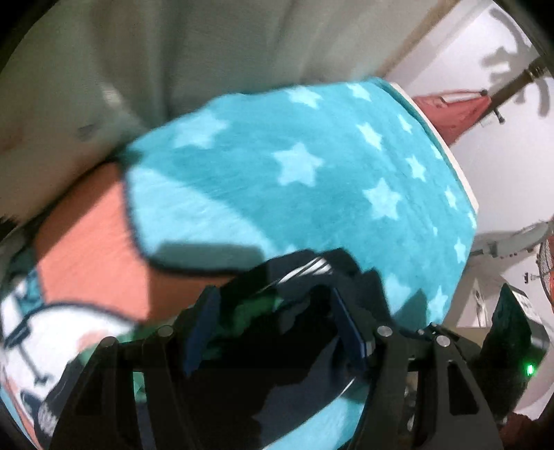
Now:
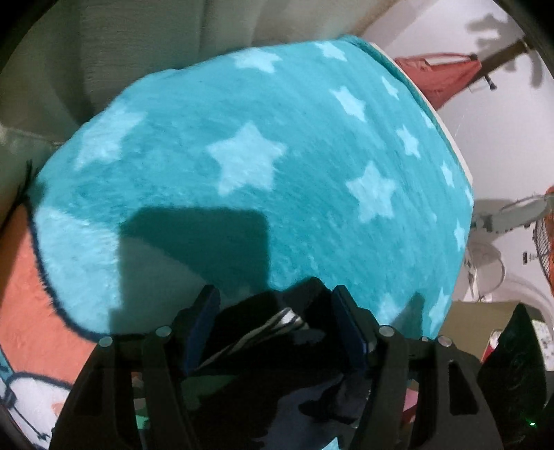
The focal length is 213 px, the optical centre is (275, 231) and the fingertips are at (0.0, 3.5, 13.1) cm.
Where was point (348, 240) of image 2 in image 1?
[363, 229]
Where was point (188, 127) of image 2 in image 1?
[261, 137]
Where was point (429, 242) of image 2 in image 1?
[427, 242]
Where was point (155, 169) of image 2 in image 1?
[236, 159]
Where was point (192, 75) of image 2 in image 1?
[261, 102]
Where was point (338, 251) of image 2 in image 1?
[356, 235]
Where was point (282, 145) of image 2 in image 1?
[321, 159]
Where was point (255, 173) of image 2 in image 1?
[303, 175]
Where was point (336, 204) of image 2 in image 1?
[355, 203]
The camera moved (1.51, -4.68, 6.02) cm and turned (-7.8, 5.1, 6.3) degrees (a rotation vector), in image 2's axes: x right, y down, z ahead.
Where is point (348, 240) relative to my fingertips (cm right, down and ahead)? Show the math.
Same point in image 1: (363, 229)
Lens distortion: small
Corrected for the turn = (363, 229) rotated by (7.8, -5.1, -6.3) degrees = (340, 192)
Disparity in y = 192 − 240 = -48 px
Pixels from centre = 192 − 231 = -39 px
Depth = (focal length × move down − pixels from centre × move ahead) / disparity = (213 × (-4.68) − (-39) × 6.02) / (-48) = (-996.84 − (-234.78)) / (-48) = -762.06 / (-48) = 15.9 cm
Right of the camera ≈ 5.7 cm
Down from the camera ≈ 0.7 cm
Offset = (right, down, depth) − fingertips = (5.7, 0.7, 15.9) − (0.0, 3.5, 13.1) = (5.7, -2.8, 2.8) cm
Between the fingers? no
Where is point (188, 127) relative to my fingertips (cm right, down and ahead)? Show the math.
Same point in image 1: (261, 137)
Lens distortion: too large to triangulate
Depth by eye ≈ 12.5 cm
Right of the camera ≈ -6.0 cm
Down from the camera ≈ -7.1 cm
Offset = (right, down, depth) − fingertips = (-6.0, -7.1, 12.5) − (0.0, 3.5, 13.1) = (-6.0, -10.6, -0.6) cm
Between the fingers? no
